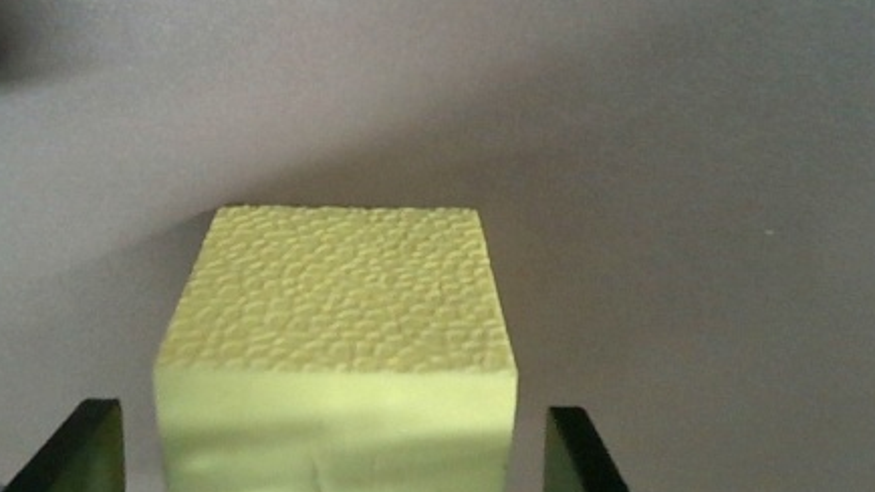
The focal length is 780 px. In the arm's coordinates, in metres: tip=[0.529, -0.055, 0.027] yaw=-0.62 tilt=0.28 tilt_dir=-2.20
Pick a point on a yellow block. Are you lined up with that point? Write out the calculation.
Yellow block: at (335, 442)
Spot straight below the gripper: (334, 451)
Error right in the picture ≈ 0.003 m
Error up in the picture ≈ 0.025 m
Picture right, in the arm's axes = (cos(yaw), sin(yaw)) = (cos(-0.62), sin(-0.62)) = (0.814, -0.581)
Picture up, in the arm's axes = (-sin(yaw), cos(yaw)) = (0.581, 0.814)
Move = error right × picture right + error up × picture up = 0.003 × (0.814, -0.581) + 0.025 × (0.581, 0.814) = (0.017, 0.019) m
New position = tip + move = (0.529, -0.055) + (0.017, 0.019) = (0.546, -0.036) m
Distance to move = √(0.017² + 0.019²) = 0.025 m
Lined up (within 0.02 m)? 0.025 ≥ 0.02, so no
